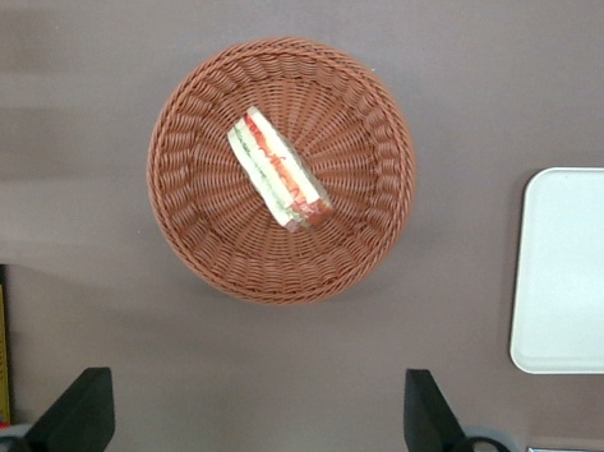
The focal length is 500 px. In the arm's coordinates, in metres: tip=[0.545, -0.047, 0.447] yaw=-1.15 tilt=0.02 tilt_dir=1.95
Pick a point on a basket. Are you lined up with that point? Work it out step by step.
Basket: pixel (326, 102)
Spot straight below the gripper: (292, 217)
Error right in the picture ~ 0.037 m
Error up in the picture ~ 0.115 m
Picture right, in the arm's axes = (cos(yaw), sin(yaw)) = (cos(-1.15), sin(-1.15)) = (0.408, -0.913)
Picture up, in the arm's axes = (-sin(yaw), cos(yaw)) = (0.913, 0.408)
Move = error right * picture right + error up * picture up = 0.037 * (0.408, -0.913) + 0.115 * (0.913, 0.408) = (0.120, 0.013) m
New position = tip + move = (0.545, -0.047) + (0.120, 0.013) = (0.665, -0.034) m
Distance to move = sqrt(0.120**2 + 0.013**2) = 0.121 m
Lined up (within 0.02 m)? 0.121 >= 0.02, so no
